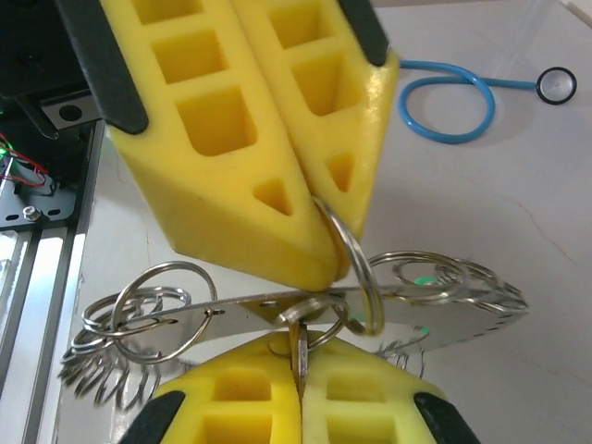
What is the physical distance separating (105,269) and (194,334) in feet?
0.790

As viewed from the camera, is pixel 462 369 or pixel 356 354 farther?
pixel 462 369

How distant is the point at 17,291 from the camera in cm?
29.0

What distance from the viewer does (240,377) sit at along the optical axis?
72mm

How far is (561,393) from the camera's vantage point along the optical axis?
0.257 m

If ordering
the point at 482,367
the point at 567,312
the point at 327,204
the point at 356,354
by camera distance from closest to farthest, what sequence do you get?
1. the point at 327,204
2. the point at 356,354
3. the point at 482,367
4. the point at 567,312

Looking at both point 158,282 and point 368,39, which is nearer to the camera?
point 368,39

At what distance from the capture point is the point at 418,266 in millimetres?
312

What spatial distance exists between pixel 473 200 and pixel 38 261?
0.400 m

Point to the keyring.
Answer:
(444, 319)

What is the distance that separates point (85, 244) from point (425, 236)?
0.303 meters

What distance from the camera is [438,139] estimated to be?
397 mm

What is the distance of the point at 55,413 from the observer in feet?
0.793

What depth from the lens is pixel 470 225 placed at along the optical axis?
0.338 metres

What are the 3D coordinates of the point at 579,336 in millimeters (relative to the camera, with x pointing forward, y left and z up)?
(281, -223, -89)

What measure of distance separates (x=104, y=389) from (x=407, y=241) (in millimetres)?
263

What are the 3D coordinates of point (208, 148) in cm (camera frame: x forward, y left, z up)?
(6.3, 1.5, 1.3)

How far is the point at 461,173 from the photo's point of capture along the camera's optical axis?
1.231ft
